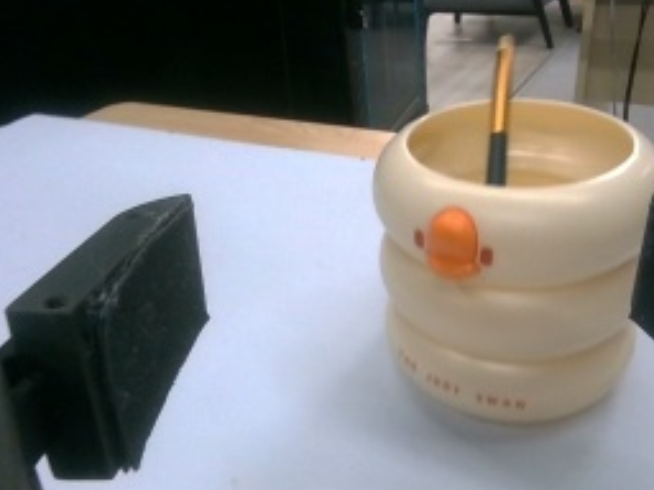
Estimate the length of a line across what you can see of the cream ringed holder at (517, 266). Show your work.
Real size ≈ 12.4 cm
Opposite edges: (521, 100), (521, 419)
Size in the image = 419 - 100 = 319 px
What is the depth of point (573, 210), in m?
0.162
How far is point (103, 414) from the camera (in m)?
0.072
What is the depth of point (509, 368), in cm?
19.3
